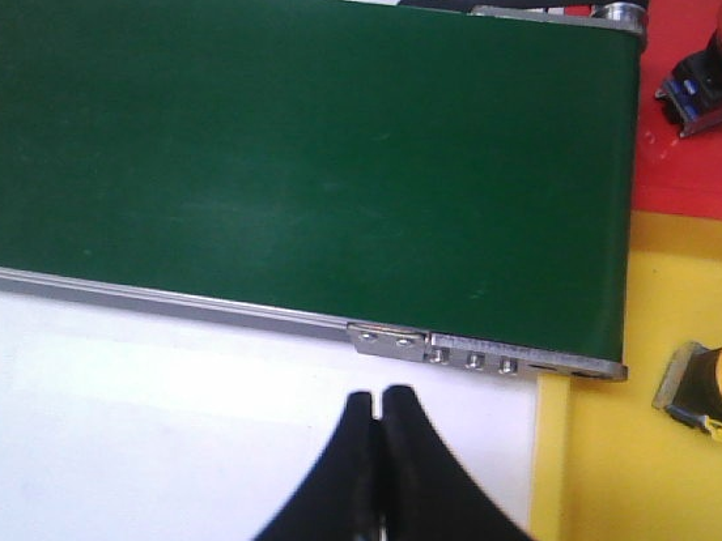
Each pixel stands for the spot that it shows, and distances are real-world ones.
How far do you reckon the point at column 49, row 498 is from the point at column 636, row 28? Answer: About 355 mm
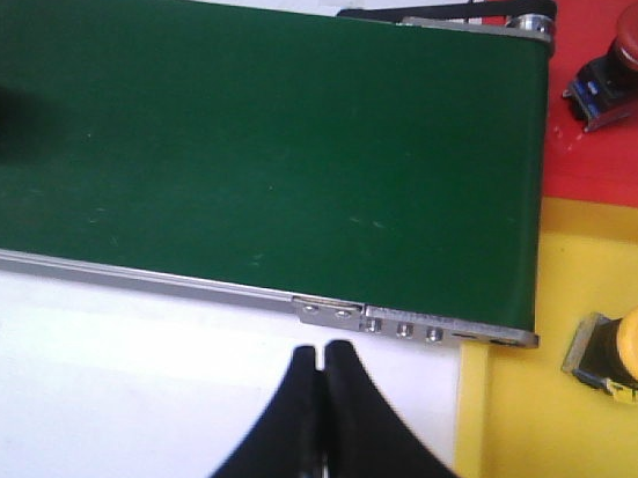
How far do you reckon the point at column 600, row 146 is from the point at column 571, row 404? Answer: About 156 mm
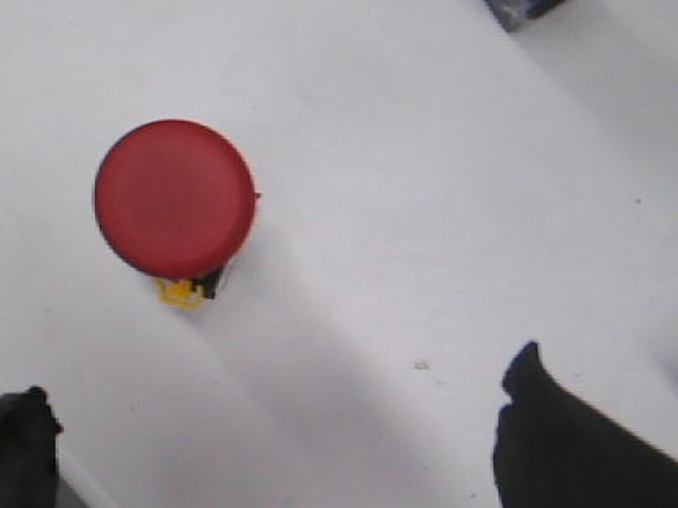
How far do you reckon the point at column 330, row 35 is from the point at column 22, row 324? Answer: About 139 mm
